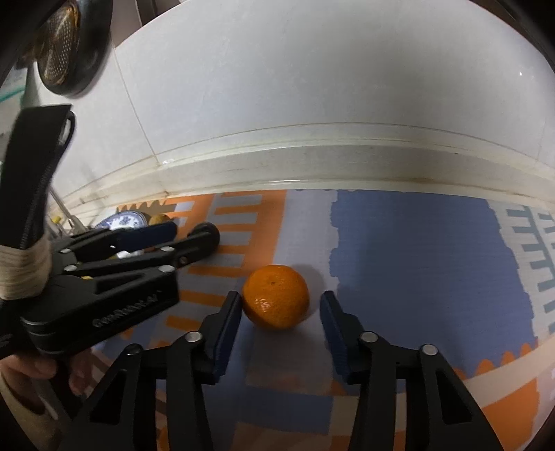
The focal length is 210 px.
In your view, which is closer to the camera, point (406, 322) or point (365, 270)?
point (406, 322)

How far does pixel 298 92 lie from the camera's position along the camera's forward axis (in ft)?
0.57

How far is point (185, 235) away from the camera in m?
0.21

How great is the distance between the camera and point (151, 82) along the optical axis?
167mm

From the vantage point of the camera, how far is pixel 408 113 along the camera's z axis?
164 mm

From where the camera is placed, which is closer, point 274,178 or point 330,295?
point 330,295

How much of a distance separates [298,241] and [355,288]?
6.1 centimetres

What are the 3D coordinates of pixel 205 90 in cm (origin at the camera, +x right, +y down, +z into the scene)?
(-8.1, -16.0, 17.9)

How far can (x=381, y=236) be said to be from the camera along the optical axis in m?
0.16

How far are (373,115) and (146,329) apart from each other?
288 mm

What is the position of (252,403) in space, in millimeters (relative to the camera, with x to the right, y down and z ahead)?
(-17, 97, 97)

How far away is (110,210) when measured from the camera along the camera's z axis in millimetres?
309

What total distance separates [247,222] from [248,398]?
149 millimetres

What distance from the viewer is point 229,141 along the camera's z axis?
0.744 ft

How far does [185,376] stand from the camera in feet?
0.18

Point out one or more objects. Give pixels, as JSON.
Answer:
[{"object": "dark pan", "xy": [69, 45]}]

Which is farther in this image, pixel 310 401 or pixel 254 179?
pixel 254 179

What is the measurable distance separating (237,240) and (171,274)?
0.327 feet
